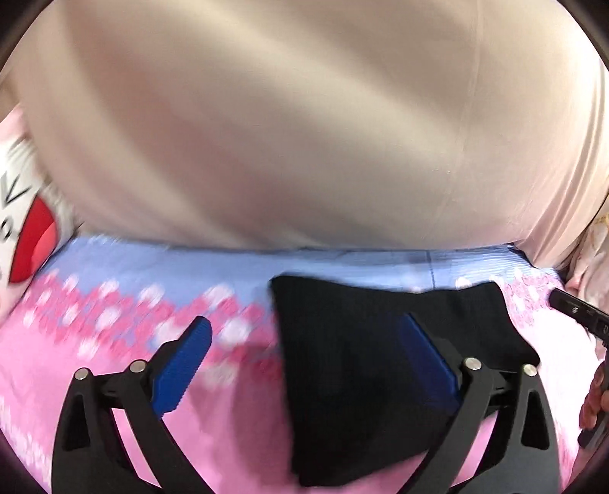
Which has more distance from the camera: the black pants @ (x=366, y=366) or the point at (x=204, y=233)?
point at (x=204, y=233)
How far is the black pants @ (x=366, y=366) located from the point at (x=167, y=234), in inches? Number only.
13.1
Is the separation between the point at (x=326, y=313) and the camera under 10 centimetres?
No
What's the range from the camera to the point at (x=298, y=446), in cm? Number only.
15.8
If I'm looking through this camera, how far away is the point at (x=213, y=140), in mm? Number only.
191
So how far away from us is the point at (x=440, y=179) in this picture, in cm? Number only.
20.9
